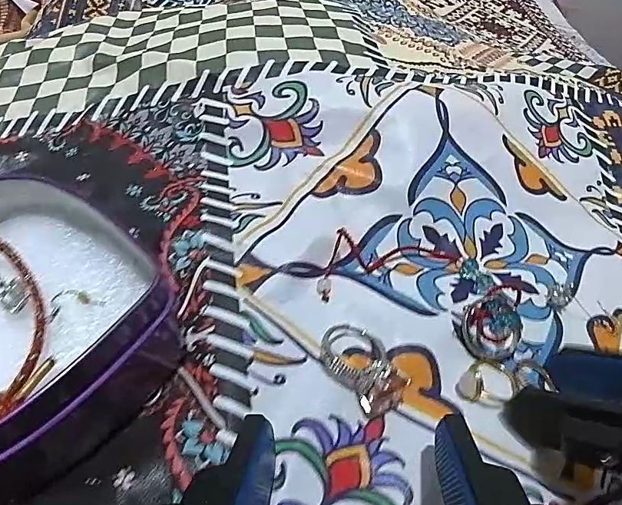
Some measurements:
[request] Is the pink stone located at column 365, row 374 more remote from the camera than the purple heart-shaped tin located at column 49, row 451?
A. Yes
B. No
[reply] A
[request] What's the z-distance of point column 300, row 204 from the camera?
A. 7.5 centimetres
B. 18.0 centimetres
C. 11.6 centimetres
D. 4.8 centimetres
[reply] B
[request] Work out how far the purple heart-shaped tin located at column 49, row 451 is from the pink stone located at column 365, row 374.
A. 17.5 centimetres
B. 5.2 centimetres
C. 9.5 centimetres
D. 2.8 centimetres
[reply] C
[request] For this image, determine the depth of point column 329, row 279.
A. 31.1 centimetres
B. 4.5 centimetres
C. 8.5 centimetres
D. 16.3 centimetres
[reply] D
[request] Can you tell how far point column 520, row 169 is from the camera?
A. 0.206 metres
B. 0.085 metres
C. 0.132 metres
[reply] A
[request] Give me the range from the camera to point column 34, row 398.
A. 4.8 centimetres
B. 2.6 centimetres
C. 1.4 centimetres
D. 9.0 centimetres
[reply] D
